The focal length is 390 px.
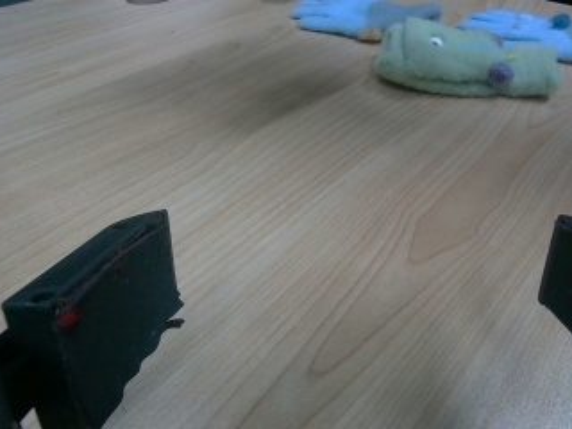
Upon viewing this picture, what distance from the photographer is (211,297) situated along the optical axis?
144 millimetres

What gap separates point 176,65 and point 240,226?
6.99 inches

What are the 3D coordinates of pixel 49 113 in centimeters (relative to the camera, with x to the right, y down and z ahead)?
(-14.4, -6.2, 24.8)

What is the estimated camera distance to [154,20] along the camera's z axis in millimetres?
362

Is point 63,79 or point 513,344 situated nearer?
point 513,344

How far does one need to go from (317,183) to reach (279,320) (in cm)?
7.5

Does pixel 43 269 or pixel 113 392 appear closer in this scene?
pixel 113 392

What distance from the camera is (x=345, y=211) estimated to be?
172mm

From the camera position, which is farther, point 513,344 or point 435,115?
point 435,115

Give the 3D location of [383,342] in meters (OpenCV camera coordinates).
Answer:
(0.033, 0.043, 0.127)

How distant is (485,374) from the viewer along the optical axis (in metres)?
0.116

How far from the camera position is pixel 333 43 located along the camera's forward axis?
306 millimetres

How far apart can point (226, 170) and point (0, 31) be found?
0.978 ft

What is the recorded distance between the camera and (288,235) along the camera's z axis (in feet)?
0.538

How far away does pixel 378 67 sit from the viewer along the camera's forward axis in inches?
9.81

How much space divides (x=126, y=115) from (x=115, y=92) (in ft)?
0.112

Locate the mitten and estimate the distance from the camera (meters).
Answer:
(469, 61), 0.229 meters

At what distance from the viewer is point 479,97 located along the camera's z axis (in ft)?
0.785
